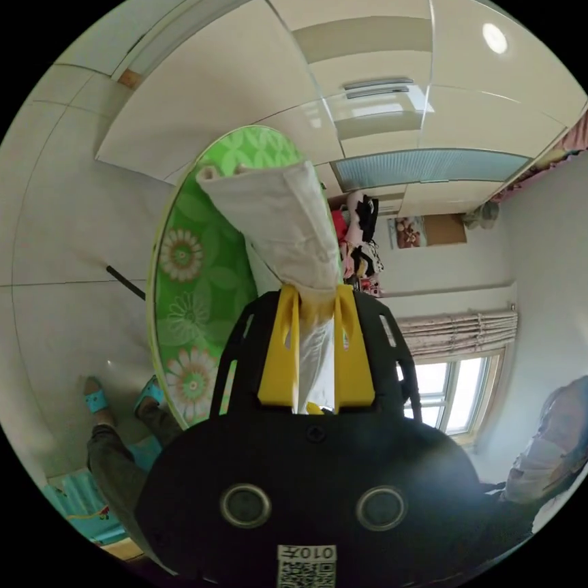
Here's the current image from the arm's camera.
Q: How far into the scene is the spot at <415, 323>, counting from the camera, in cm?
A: 221 centimetres
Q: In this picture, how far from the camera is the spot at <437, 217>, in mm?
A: 2164 millimetres
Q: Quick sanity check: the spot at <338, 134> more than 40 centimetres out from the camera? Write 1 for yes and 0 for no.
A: 1
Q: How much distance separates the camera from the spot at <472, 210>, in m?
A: 1.66 metres
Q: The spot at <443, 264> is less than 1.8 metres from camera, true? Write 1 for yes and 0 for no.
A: 0
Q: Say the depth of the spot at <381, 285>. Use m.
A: 2.66 metres
